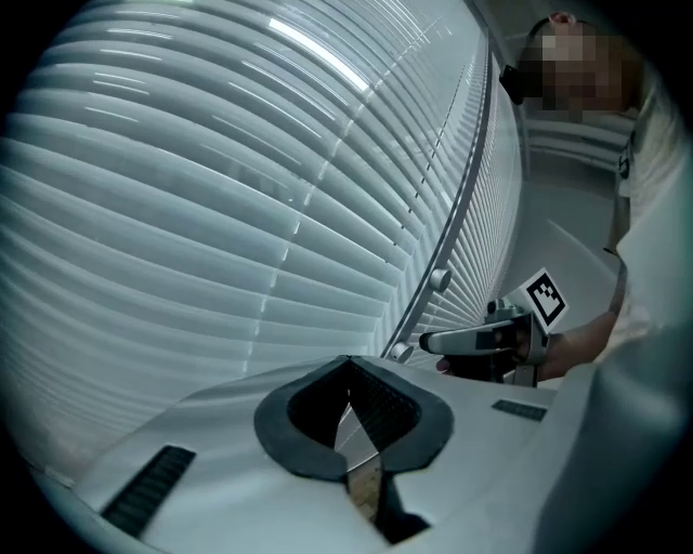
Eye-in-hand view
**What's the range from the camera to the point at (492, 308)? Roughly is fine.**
I'd say 8 inches.

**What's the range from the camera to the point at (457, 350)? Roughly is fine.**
I'd say 6 inches.

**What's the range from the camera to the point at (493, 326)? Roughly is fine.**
I'd say 6 inches.

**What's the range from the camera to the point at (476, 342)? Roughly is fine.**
I'd say 6 inches.

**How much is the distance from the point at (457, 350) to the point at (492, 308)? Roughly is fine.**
approx 4 inches

